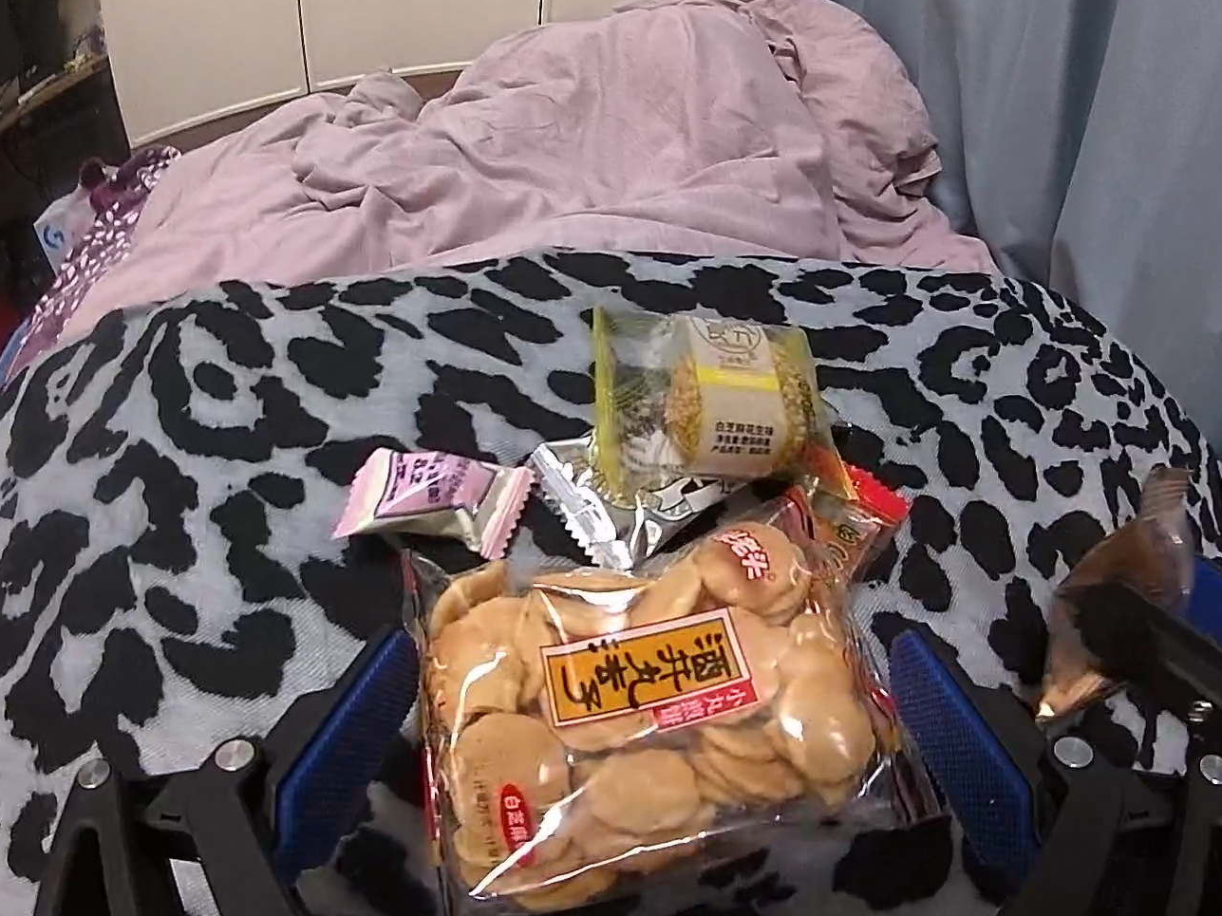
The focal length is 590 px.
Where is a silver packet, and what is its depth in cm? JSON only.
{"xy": [616, 511], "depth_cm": 14.4}
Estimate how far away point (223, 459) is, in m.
0.144
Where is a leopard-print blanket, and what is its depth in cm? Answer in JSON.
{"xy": [181, 605], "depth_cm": 11.6}
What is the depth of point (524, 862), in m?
0.083
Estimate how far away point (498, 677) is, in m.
0.101
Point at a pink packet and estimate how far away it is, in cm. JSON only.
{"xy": [428, 499], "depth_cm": 13.1}
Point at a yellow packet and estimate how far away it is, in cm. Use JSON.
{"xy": [713, 405], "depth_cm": 13.0}
